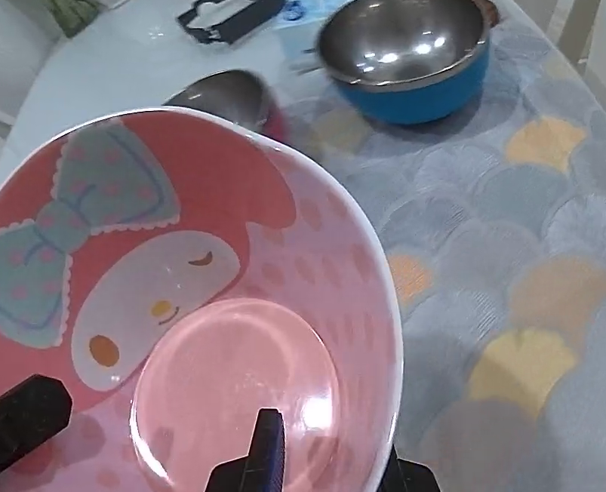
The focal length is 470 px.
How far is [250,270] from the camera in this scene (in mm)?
157

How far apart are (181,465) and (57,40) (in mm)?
1118

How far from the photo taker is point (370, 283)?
10.0 cm

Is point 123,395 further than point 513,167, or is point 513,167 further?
point 513,167

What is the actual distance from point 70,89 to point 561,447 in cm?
80.6

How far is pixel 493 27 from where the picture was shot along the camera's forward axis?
1.142ft

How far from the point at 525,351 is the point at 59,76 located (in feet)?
2.890

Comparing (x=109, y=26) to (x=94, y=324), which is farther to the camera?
(x=109, y=26)

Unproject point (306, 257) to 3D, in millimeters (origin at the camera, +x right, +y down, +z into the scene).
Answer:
(1, 3, 131)

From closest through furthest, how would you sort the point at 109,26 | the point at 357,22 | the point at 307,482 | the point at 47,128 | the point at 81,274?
1. the point at 307,482
2. the point at 81,274
3. the point at 357,22
4. the point at 47,128
5. the point at 109,26

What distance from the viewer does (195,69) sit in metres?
0.516

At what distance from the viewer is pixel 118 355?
0.536 ft

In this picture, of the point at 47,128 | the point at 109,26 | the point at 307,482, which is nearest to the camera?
the point at 307,482

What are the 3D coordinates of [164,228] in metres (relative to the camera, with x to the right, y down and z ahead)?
(-0.047, -0.007, 0.154)

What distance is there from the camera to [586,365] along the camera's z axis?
0.196 metres

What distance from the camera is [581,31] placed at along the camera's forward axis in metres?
0.373

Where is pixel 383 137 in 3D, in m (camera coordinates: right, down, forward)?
(0.057, -0.078, 0.323)

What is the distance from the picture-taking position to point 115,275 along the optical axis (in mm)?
159

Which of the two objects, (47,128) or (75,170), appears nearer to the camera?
(75,170)

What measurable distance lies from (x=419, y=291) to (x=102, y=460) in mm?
185

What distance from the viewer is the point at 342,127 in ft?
1.128

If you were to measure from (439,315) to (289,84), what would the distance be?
0.256 m

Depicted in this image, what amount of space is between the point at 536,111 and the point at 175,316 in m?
0.265
